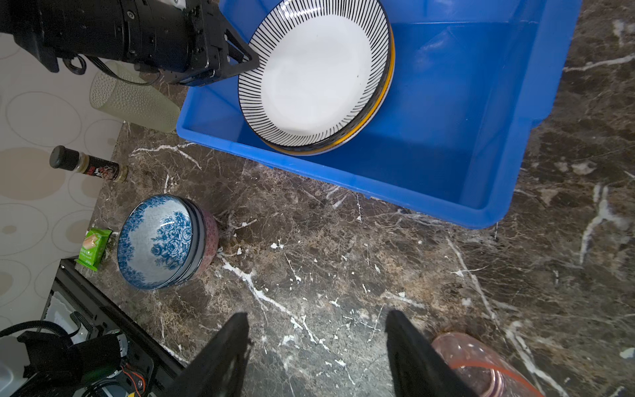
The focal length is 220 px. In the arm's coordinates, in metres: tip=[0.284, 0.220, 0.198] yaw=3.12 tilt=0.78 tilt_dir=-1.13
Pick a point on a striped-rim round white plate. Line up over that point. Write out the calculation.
Striped-rim round white plate: at (316, 75)
Going straight down, the gripper lands at: (378, 274)
Error right in the picture: about -0.063 m
Error up in the picture: about 0.248 m
Picture right, in the arm's axes = (cos(yaw), sin(yaw)) = (cos(3.12), sin(3.12)) = (-1.000, 0.022)
Picture up, in the arm's axes = (-sin(yaw), cos(yaw)) = (-0.022, -1.000)
Move = error right * picture right + error up * picture up = -0.063 * (-1.000, 0.022) + 0.248 * (-0.022, -1.000) = (0.058, -0.249) m
Target = tip + move = (0.284, 0.220) + (0.058, -0.249) = (0.342, -0.029) m
Length of the move = sqrt(0.058^2 + (-0.249)^2) = 0.256 m
Lined up before moving (within 0.02 m)? 0.256 >= 0.02, so no
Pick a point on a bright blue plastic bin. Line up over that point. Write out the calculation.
Bright blue plastic bin: at (343, 179)
Going straight down, the gripper lands at: (378, 274)
Error right in the picture: about -0.010 m
Error up in the picture: about 0.085 m
Picture right, in the arm's axes = (cos(yaw), sin(yaw)) = (cos(3.12), sin(3.12)) = (-1.000, 0.022)
Picture up, in the arm's axes = (-sin(yaw), cos(yaw)) = (-0.022, -1.000)
Move = error right * picture right + error up * picture up = -0.010 * (-1.000, 0.022) + 0.085 * (-0.022, -1.000) = (0.008, -0.085) m
Target = tip + move = (0.284, 0.220) + (0.008, -0.085) = (0.292, 0.135) m
Length of the move = sqrt(0.008^2 + (-0.085)^2) = 0.085 m
Lined up before moving (within 0.02 m)? 0.085 >= 0.02, so no
